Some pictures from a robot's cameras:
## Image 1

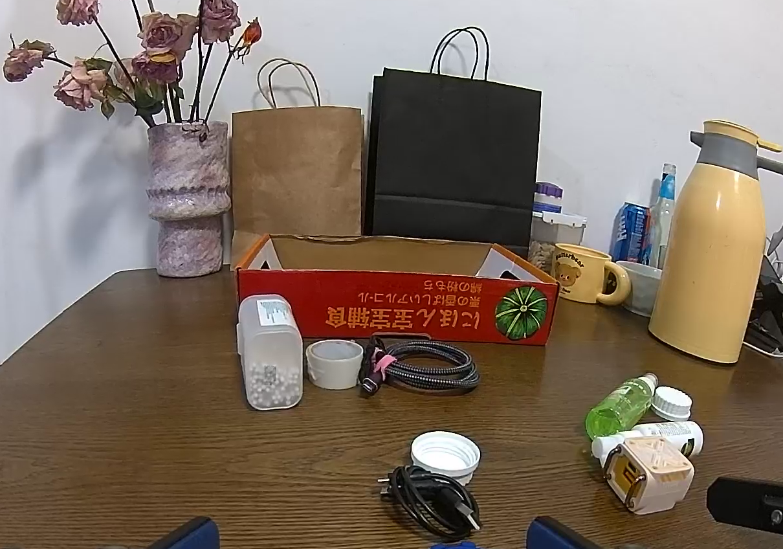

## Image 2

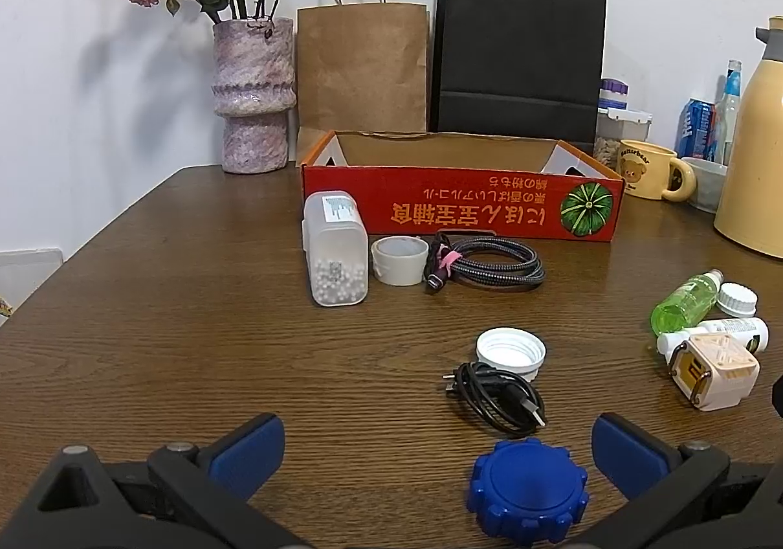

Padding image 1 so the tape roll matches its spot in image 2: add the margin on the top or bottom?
bottom
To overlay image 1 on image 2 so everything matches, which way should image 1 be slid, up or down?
up
